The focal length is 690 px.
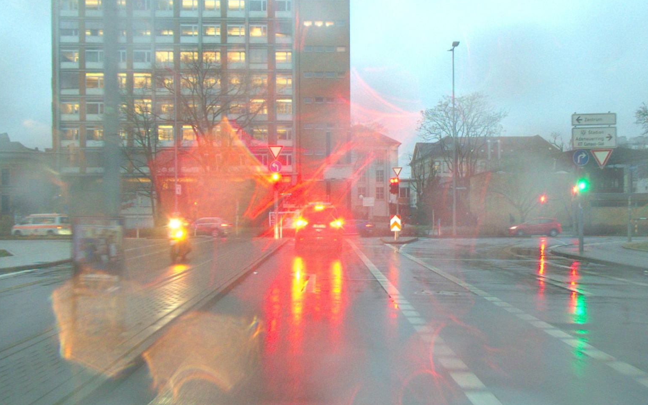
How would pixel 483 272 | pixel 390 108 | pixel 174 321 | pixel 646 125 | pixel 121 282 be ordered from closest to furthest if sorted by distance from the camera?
pixel 121 282
pixel 174 321
pixel 646 125
pixel 483 272
pixel 390 108

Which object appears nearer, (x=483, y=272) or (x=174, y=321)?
(x=174, y=321)

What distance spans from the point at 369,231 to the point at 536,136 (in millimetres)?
10415

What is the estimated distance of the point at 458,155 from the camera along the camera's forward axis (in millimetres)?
34340

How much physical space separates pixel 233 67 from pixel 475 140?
42.8 ft

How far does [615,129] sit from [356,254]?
44.7 ft

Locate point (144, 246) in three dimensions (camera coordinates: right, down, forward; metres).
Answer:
(-2.06, 0.48, 7.88)

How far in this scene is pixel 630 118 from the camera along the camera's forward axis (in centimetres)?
2629

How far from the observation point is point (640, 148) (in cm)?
2630

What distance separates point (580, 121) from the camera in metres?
26.8

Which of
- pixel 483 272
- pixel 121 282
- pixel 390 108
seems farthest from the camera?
pixel 390 108

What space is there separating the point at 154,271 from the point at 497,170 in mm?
21998

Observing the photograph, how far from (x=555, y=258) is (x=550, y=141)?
4.48 m

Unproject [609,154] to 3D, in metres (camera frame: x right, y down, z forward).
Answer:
(11.18, -1.81, 26.68)

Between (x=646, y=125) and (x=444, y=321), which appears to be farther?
(x=444, y=321)

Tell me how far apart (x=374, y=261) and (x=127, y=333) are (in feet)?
89.6

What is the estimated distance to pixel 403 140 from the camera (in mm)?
37721

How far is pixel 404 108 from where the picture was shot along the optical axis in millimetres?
37505

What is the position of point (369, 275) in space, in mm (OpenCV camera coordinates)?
(2305, 3508, 34608)

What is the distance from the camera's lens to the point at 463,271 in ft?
112

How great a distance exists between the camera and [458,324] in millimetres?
33787

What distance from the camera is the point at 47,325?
29.4 ft

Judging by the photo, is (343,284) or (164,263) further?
(343,284)
